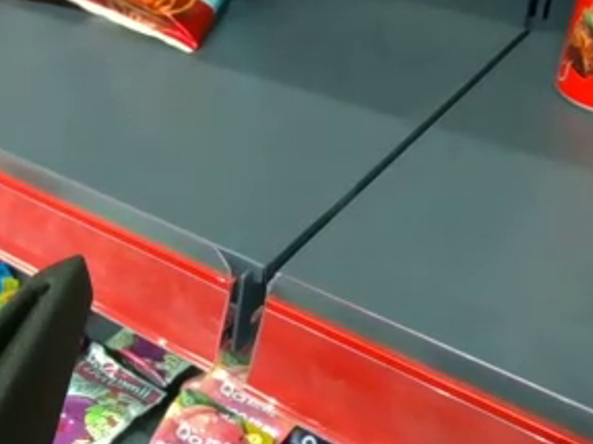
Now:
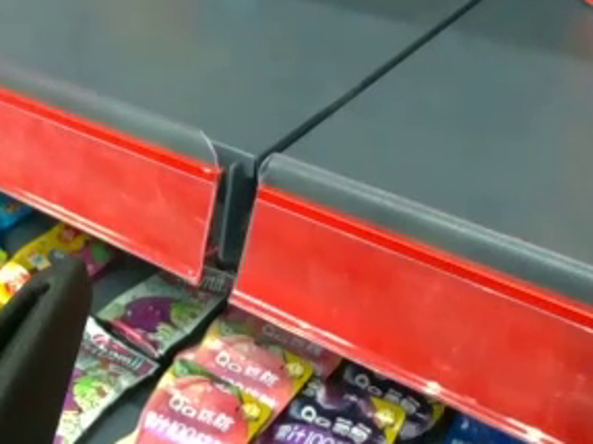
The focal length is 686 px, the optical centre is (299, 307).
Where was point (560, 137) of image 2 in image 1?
[531, 246]
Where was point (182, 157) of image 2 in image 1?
[198, 266]
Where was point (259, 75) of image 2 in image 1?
[265, 177]
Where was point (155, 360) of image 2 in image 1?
[163, 389]
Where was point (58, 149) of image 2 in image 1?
[86, 247]
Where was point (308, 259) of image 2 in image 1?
[310, 363]
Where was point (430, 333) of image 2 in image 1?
[414, 434]
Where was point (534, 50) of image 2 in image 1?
[512, 149]
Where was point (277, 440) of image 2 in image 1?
out of view
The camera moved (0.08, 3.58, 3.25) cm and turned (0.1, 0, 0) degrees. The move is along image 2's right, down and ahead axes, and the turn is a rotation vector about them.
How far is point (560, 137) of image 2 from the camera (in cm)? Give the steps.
In image 1: (531, 246)
Lens distortion: small
Corrected for the turn = (531, 246) rotated by (-0.1, 0, 0) degrees = (531, 247)
Disparity in y = 247 − 137 = 110 px
Pixels from centre = 247 − 307 = -60 px
Depth = (focal length × move down − pixels from centre × move ahead) / disparity = (686 × 3.58 − (-60) × 3.25) / 110 = (2455.88 − (-195)) / 110 = 2650.88 / 110 = 24.1 cm
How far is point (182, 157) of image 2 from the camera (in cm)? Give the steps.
In image 1: (198, 266)
Lens distortion: small
Corrected for the turn = (198, 266) rotated by (-0.1, 0, 0) degrees = (198, 267)
Disparity in y = 267 − 157 = 110 px
Pixels from centre = 267 − 307 = -40 px
Depth = (focal length × move down − pixels from centre × move ahead) / disparity = (686 × 3.58 − (-40) × 3.25) / 110 = (2455.88 − (-130)) / 110 = 2585.88 / 110 = 23.5 cm
